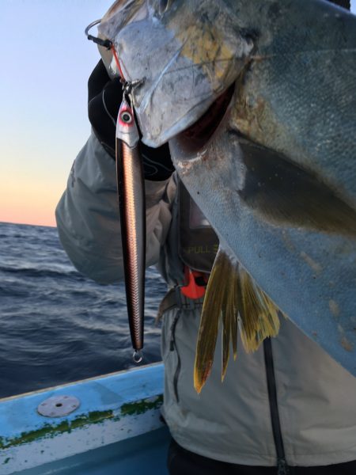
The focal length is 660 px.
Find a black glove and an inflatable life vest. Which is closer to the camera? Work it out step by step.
Black glove: pixel (107, 123), depth ≈ 87.4 cm
Inflatable life vest: pixel (194, 245), depth ≈ 113.3 cm
Compare the depths: 87.4 < 113.3
Closer: black glove
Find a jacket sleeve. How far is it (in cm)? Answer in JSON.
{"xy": [103, 217], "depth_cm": 100.1}
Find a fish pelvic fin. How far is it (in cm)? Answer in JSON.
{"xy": [232, 314], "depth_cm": 75.4}
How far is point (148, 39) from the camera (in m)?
0.71
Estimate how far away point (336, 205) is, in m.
0.65
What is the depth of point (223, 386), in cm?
103.7
